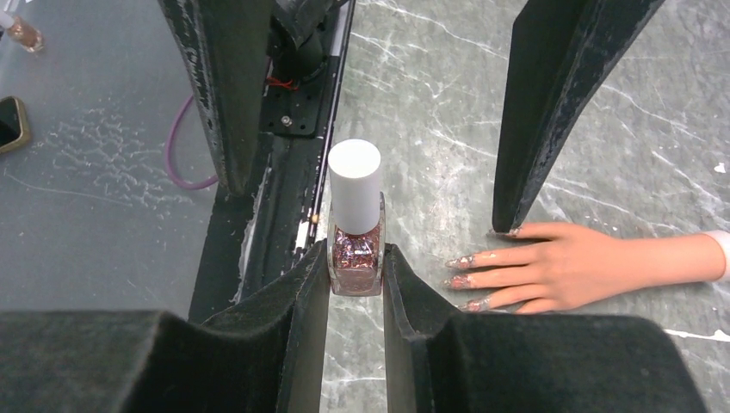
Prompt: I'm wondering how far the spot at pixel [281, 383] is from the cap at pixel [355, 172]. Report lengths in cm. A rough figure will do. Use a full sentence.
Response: A string stretched from the cap at pixel [355, 172] to the spot at pixel [281, 383] would measure 6 cm.

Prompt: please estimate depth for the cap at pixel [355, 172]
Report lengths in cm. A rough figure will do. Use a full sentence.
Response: The z-distance from the camera to the cap at pixel [355, 172] is 11 cm.

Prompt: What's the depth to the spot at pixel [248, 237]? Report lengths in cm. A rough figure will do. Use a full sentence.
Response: The camera sees the spot at pixel [248, 237] at a depth of 43 cm.

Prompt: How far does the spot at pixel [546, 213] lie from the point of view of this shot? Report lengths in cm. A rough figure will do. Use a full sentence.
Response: In camera coordinates, the spot at pixel [546, 213] has a depth of 41 cm.

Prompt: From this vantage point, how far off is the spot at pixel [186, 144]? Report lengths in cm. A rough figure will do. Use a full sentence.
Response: The distance from the camera to the spot at pixel [186, 144] comes out to 47 cm.

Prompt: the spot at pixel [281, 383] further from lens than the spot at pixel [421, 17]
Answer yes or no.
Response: no

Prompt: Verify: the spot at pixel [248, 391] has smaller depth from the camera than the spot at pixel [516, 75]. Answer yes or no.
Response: yes

